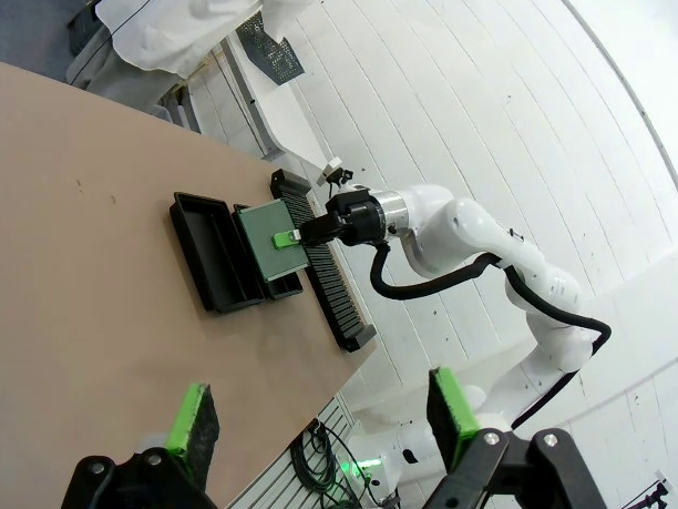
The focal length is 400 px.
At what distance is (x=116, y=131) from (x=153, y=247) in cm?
19.4

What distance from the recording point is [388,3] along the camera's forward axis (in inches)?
85.26

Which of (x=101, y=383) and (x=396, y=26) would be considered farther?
(x=396, y=26)

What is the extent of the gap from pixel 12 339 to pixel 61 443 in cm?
10.0

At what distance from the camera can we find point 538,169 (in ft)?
6.228

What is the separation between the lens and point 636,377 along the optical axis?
5.321 ft

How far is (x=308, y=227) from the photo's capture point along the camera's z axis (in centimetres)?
62.7

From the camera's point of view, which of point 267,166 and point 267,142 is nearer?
point 267,166

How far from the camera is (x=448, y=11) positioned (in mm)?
2055

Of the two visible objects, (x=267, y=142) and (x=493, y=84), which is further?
(x=493, y=84)

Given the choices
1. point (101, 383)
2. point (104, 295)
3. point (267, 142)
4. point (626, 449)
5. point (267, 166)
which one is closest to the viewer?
point (101, 383)

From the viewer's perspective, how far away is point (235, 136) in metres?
2.453

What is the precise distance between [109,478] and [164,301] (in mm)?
427

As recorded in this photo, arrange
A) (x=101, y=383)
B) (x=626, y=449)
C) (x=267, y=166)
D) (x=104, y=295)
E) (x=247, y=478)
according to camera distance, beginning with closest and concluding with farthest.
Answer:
(x=101, y=383) → (x=104, y=295) → (x=247, y=478) → (x=267, y=166) → (x=626, y=449)

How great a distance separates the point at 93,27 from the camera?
1.700 meters

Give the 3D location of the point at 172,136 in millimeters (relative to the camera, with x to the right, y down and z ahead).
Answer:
(-299, -212, 658)

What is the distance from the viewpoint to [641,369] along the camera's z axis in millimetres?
1612

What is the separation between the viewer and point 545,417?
178.3 centimetres

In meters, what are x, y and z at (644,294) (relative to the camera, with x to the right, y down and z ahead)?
(1.578, 0.201, 1.640)

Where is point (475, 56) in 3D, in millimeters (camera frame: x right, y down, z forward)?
(786, -1136, 2015)

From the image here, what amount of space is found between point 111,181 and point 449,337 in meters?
1.854

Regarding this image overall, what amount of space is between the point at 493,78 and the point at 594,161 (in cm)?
72.0

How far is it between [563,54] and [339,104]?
4.482ft
